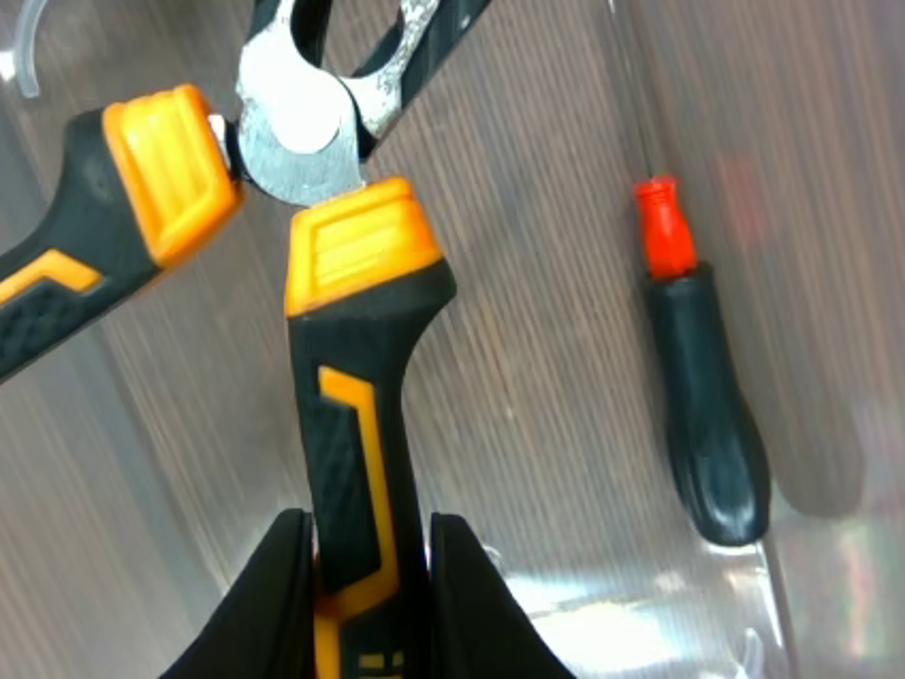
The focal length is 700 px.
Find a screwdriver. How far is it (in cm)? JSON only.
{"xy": [718, 464], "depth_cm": 17.1}
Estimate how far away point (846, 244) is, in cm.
18.3
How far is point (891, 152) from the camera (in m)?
0.18
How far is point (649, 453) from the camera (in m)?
0.20
